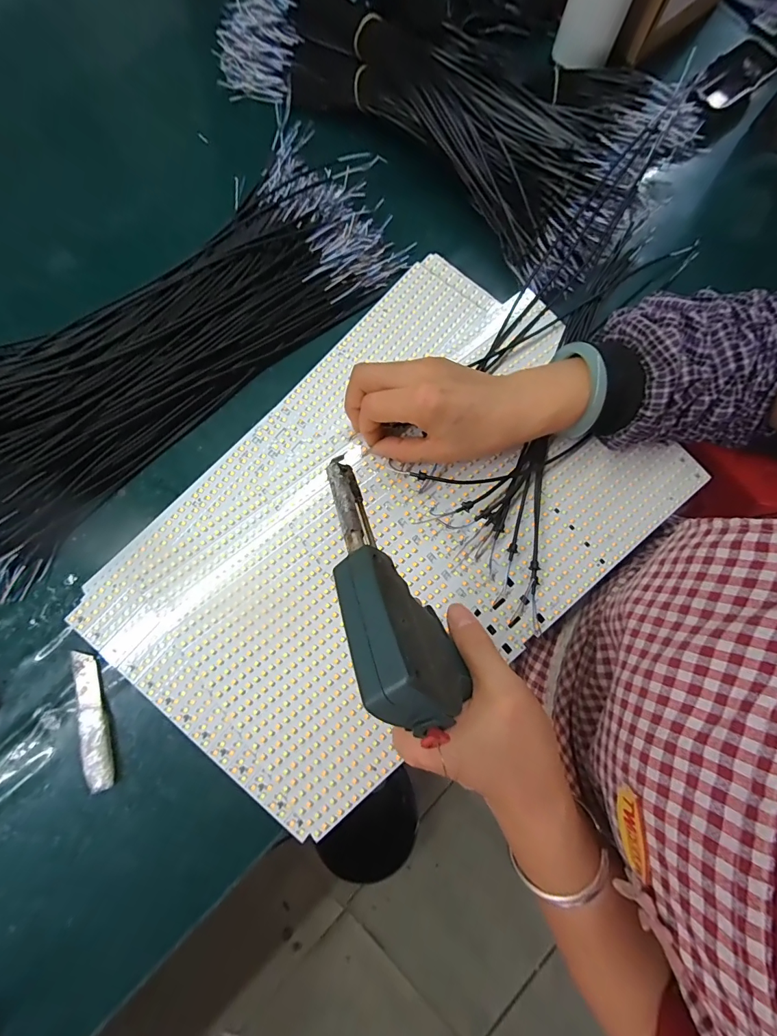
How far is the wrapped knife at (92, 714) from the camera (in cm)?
31.6
